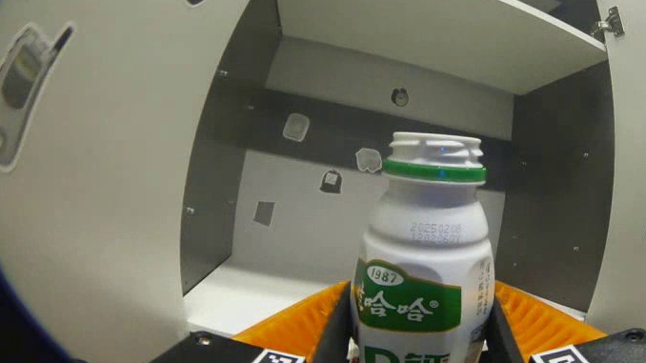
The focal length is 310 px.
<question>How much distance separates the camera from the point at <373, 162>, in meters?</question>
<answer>Around 0.508 m.</answer>
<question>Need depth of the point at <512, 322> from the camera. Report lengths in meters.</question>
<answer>I'd estimate 0.091 m.</answer>
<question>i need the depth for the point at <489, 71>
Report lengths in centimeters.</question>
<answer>44.0 cm.</answer>
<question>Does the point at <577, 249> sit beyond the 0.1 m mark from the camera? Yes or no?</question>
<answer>Yes</answer>
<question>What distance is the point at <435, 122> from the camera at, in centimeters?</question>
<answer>Maybe 51.1 cm.</answer>
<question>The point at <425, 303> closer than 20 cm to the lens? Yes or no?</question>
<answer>Yes</answer>
